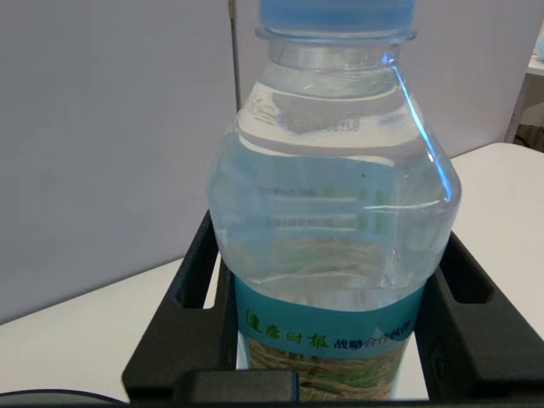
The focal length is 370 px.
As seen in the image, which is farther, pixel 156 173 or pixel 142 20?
pixel 156 173

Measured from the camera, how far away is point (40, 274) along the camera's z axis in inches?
9.56

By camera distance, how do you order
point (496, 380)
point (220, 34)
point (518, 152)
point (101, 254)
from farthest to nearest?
point (518, 152)
point (101, 254)
point (220, 34)
point (496, 380)

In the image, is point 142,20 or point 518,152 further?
point 518,152

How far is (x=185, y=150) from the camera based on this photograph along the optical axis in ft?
0.84

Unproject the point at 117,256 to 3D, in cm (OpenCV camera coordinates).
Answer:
(-11.0, 3.8, 26.6)

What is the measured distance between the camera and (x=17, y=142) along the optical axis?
0.666 ft

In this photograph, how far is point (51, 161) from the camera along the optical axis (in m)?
0.22

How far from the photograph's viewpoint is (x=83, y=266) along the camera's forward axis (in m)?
0.26

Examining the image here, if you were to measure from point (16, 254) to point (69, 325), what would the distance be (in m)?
0.06

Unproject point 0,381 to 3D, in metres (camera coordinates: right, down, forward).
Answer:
(-0.154, 0.101, 0.214)

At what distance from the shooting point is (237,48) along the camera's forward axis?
241mm

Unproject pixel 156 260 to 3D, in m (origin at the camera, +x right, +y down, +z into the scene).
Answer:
(-0.088, 0.043, 0.285)

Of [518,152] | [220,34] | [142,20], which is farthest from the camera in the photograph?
[518,152]

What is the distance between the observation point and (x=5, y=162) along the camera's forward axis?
0.20 m

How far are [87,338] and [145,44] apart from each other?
184 millimetres

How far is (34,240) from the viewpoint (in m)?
0.23

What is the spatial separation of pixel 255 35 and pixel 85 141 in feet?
0.41

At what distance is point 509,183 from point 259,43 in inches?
13.05

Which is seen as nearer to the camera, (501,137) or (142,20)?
(142,20)

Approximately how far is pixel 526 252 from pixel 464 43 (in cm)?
21.4

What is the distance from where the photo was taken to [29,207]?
221 mm
